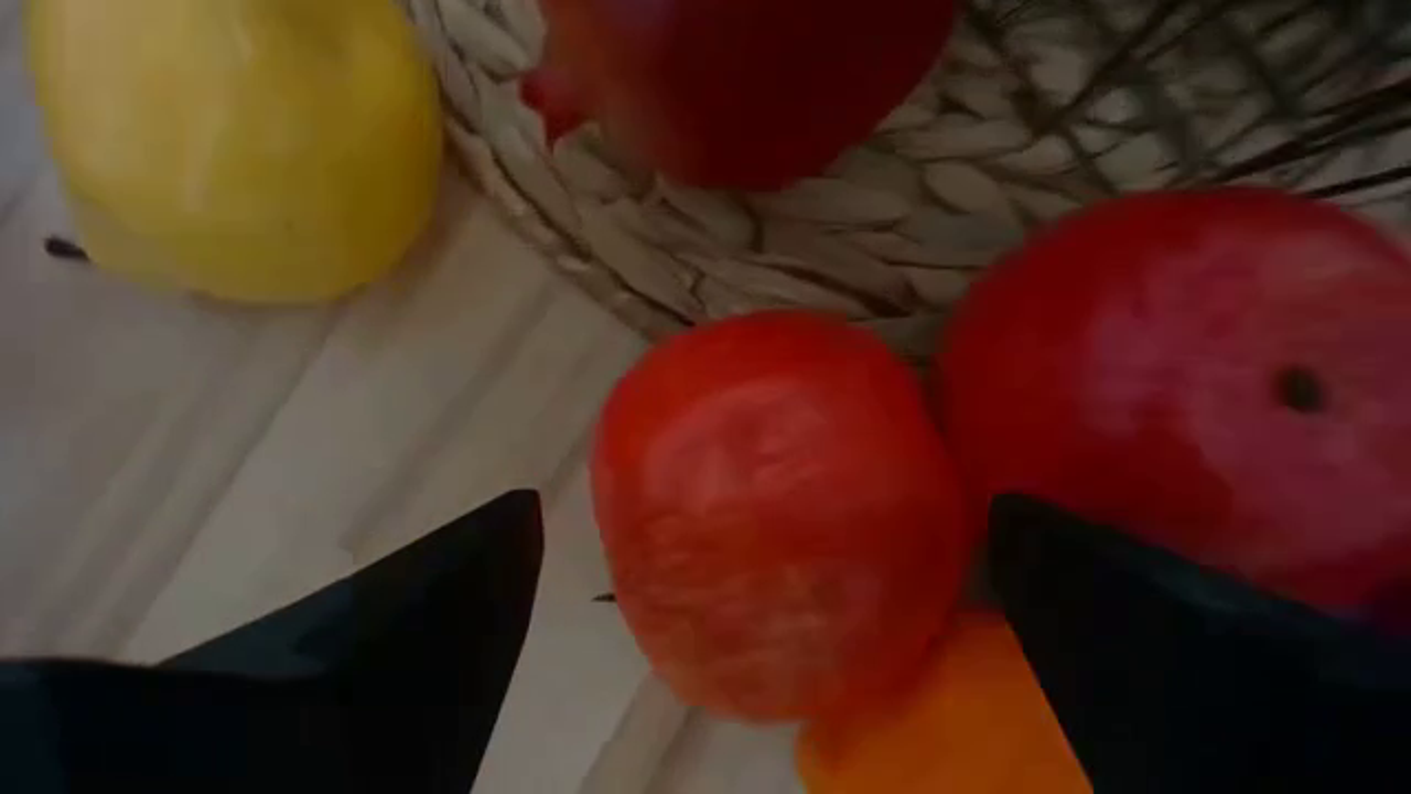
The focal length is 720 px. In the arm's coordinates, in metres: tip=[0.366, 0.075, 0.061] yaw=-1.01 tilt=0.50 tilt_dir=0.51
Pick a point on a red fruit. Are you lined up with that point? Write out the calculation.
Red fruit: pixel (770, 508)
Going straight down, the gripper lands at: (776, 528)
Offset right in the picture ≈ -0.001 m
Offset up in the picture ≈ 0.003 m
Picture right, in the arm's axes = (cos(yaw), sin(yaw)) = (cos(-1.01), sin(-1.01)) = (0.532, -0.847)
Picture up, in the arm's axes = (-sin(yaw), cos(yaw)) = (0.847, 0.532)
Move = offset right · picture right + offset up · picture up = -0.001 · (0.532, -0.847) + 0.003 · (0.847, 0.532) = (0.002, 0.002) m
New position = tip + move = (0.366, 0.075) + (0.002, 0.002) = (0.368, 0.077) m
Distance to move = √(0.002² + 0.002²) = 0.003 m
Lined up (within 0.02 m)? 0.003 < 0.02, so yes
